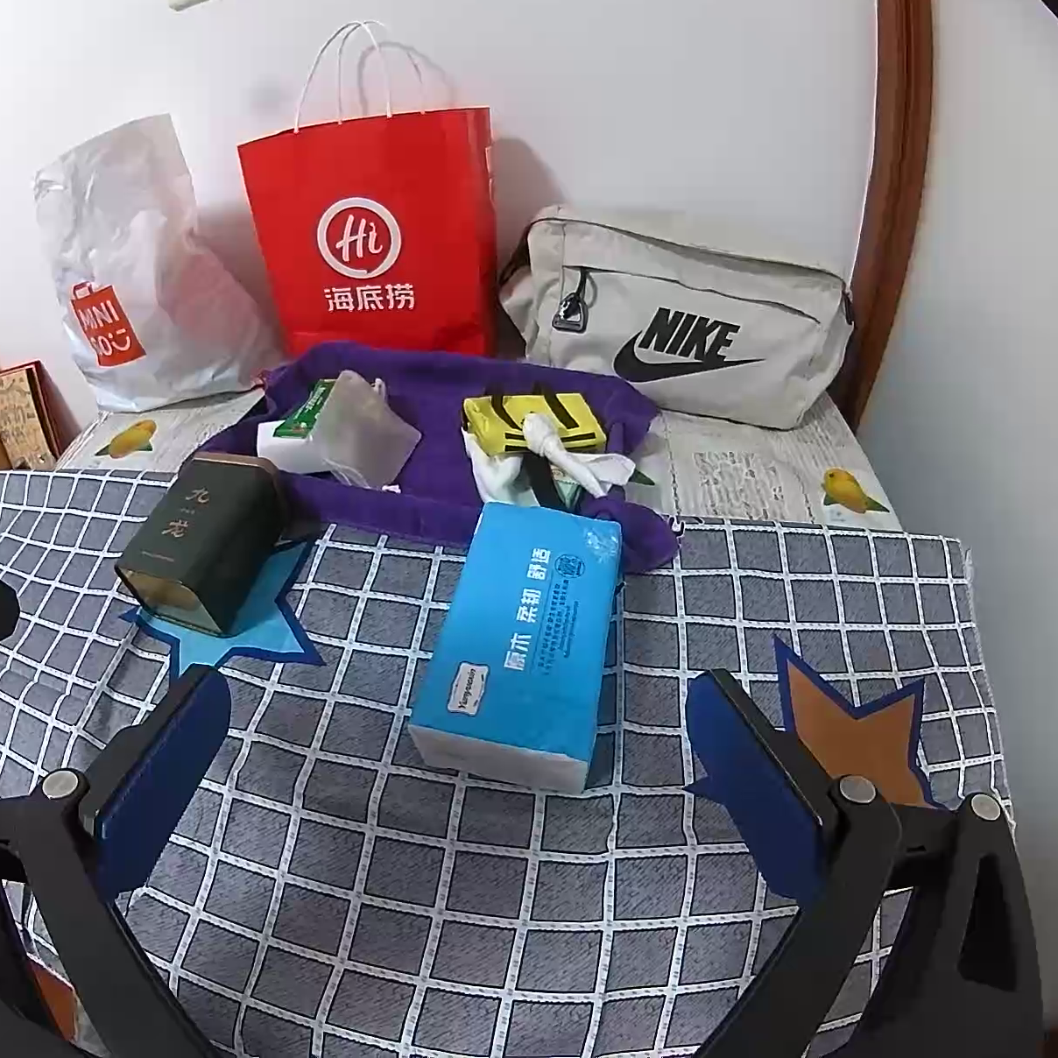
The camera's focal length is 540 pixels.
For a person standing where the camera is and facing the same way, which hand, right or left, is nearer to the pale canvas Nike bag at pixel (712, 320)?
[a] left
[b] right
[b] right
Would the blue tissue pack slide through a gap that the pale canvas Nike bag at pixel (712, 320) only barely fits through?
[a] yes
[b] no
[a] yes
